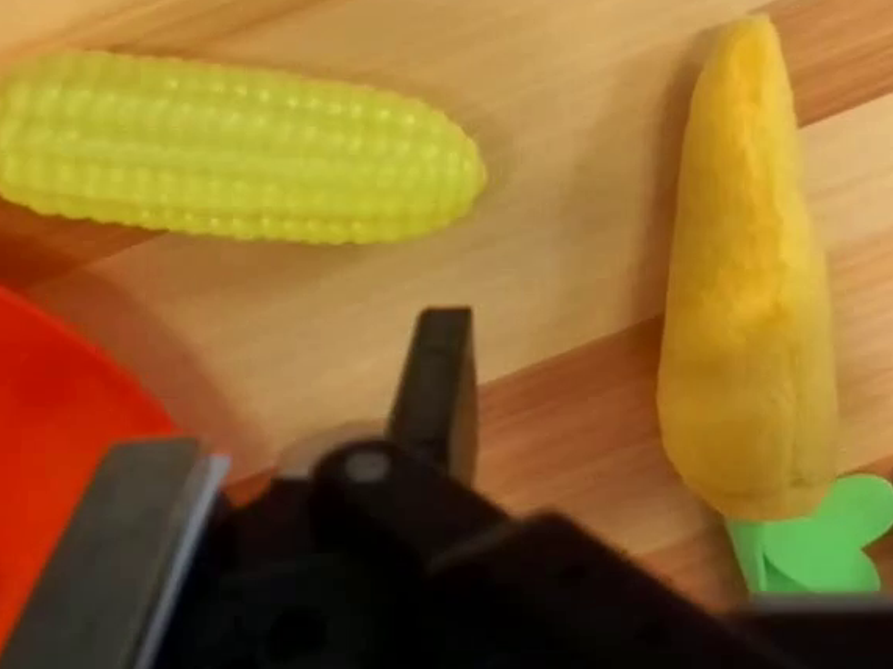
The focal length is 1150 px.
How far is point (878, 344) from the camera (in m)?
0.271
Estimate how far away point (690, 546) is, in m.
0.282
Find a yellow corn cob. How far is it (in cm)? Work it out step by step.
Pixel: (119, 139)
Edge pixels: (214, 235), (232, 66)
Size in the image = sqrt((232 - 214)^2 + (235 - 66)^2) = 170 px
True size: about 3.1 cm
Distance = focal length * true size / size in the image = 1150 * 3.1 / 170 = 21.0 cm
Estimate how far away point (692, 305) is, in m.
0.240
